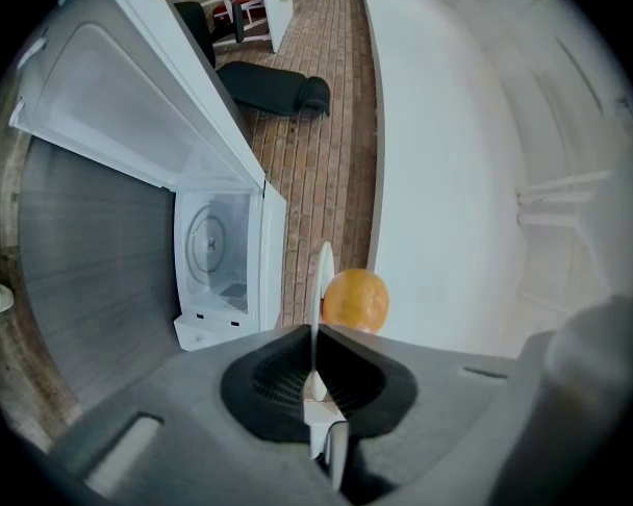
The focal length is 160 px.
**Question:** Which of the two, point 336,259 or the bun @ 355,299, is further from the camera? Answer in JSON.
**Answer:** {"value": "point 336,259"}

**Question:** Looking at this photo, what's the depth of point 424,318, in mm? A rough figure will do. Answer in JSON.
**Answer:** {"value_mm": 769}

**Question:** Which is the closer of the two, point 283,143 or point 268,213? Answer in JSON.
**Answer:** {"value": "point 268,213"}

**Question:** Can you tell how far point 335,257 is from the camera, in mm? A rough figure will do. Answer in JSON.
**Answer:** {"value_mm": 824}

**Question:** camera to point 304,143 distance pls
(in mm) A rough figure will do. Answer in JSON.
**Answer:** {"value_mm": 726}

